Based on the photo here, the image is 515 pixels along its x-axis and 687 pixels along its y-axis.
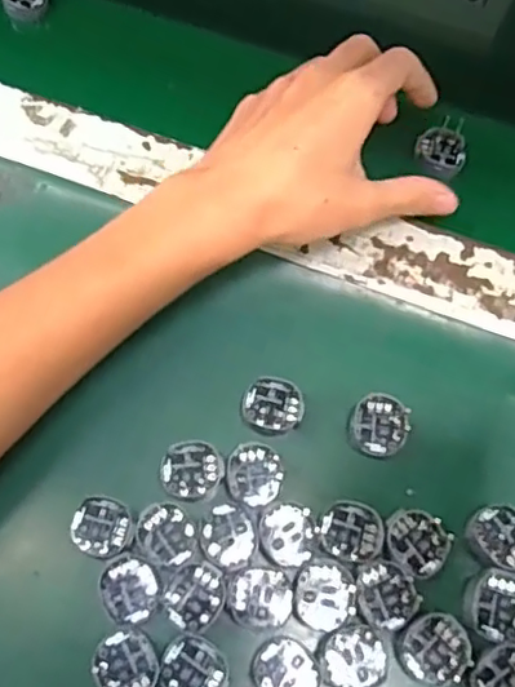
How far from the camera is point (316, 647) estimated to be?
12.56 inches

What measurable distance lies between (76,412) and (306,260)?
14.0 centimetres

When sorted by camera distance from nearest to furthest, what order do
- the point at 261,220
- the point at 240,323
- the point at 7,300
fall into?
the point at 7,300 → the point at 261,220 → the point at 240,323

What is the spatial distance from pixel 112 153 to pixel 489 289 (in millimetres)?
217

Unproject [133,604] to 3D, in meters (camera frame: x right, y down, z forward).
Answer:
(-0.052, 0.109, 0.319)

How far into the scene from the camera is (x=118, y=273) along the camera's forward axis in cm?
30.2

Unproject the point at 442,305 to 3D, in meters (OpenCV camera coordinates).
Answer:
(0.096, -0.020, 0.384)

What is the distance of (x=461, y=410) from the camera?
364mm

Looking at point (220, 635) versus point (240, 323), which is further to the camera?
point (240, 323)

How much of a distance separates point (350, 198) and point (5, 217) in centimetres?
17.9

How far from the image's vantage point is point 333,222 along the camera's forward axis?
13.63 inches

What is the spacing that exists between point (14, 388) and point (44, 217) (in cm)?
12.3

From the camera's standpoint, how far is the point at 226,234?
12.62 inches

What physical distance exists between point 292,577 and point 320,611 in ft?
0.058

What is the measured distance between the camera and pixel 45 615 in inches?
12.64

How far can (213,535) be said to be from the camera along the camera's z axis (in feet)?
1.083

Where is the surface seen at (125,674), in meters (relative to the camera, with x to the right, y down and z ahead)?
(-0.054, 0.134, 0.311)

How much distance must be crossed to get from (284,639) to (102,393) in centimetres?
13.4

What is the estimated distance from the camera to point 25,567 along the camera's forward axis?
328 mm

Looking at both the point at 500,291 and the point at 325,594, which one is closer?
the point at 325,594

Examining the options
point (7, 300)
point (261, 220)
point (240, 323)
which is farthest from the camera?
point (240, 323)

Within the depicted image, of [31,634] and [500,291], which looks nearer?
[31,634]

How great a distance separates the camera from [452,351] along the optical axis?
0.372m
